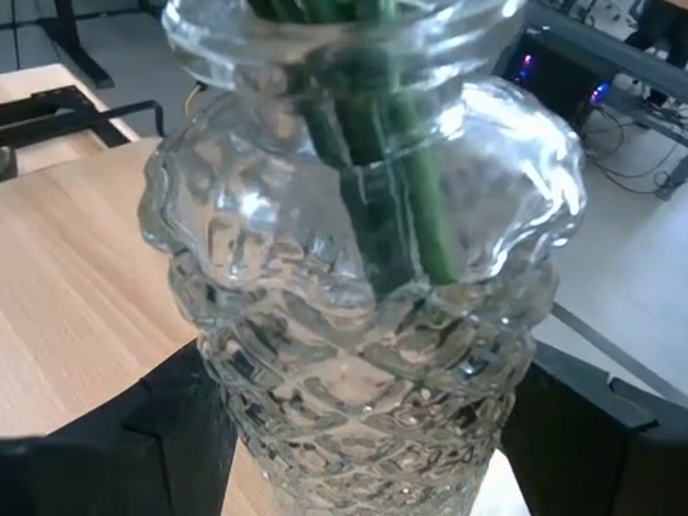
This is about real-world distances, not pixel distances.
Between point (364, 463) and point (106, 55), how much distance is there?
109.90 inches

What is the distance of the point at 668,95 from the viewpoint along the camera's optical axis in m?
2.430

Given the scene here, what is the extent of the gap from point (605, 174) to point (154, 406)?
311.4 centimetres

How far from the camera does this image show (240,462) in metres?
0.228

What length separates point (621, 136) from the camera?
2978 millimetres

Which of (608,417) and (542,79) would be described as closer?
(608,417)

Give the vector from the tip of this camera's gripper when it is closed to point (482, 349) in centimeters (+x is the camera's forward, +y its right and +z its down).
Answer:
(-4.2, 1.4, -0.6)

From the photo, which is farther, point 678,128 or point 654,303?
point 678,128

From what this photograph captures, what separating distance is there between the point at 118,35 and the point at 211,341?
299.4 cm

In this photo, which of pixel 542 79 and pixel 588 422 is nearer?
pixel 588 422

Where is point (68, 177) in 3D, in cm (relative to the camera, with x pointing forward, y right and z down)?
(34.0, -21.0, -6.1)

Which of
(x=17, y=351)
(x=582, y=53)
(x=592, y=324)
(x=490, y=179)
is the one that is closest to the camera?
(x=490, y=179)

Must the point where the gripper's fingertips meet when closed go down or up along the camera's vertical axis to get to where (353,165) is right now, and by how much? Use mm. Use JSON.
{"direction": "up", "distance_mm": 30}

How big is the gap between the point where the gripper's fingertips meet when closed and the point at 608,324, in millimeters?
2095

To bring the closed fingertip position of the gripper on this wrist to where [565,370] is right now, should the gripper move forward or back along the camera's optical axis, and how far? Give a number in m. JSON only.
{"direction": "back", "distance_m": 0.031}

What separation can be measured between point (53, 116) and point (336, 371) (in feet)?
2.252

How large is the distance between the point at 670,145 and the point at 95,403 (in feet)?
11.746

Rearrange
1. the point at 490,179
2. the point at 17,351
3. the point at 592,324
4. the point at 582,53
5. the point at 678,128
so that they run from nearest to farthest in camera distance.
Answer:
1. the point at 490,179
2. the point at 17,351
3. the point at 592,324
4. the point at 582,53
5. the point at 678,128

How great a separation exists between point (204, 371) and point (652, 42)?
10.515 ft

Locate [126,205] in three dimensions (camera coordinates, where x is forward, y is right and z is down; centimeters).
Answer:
(33.2, -16.0, -3.8)

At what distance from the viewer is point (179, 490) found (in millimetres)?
65

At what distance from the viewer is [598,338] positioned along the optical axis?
1.835 metres

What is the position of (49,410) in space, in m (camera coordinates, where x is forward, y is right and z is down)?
(0.225, -0.149, 0.077)

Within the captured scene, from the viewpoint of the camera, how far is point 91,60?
7.384ft

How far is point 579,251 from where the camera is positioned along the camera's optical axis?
2.189 m

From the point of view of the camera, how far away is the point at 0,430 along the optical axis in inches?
8.42

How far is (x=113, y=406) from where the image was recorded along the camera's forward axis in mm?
64
